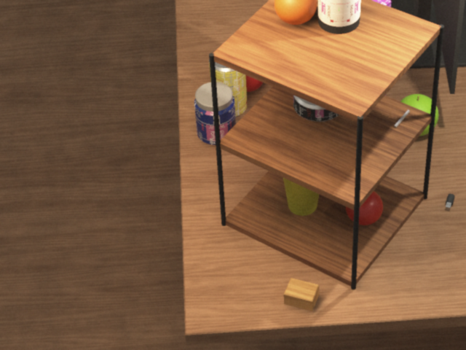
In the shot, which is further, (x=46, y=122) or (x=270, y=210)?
(x=46, y=122)

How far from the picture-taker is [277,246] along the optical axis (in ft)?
6.935

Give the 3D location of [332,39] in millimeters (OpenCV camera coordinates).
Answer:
(152, -206, 1908)

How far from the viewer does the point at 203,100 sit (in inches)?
88.49

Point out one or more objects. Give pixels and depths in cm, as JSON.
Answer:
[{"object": "block", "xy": [301, 294], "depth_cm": 201.7}]

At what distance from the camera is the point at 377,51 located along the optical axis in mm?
1884

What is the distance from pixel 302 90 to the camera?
1831mm

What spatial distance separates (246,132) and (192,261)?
0.802 feet

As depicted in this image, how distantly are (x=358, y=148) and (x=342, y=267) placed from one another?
1.033 ft

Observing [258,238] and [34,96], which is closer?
[258,238]

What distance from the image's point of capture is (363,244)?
6.909 ft

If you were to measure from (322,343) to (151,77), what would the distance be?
3.292 ft

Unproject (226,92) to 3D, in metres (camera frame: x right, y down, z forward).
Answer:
(-0.011, -0.148, 2.259)

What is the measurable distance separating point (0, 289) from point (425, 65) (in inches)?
44.85

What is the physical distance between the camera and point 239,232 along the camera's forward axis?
215.3cm

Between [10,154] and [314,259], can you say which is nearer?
[314,259]

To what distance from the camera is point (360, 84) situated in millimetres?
1833

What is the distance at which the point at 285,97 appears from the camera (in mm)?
2097
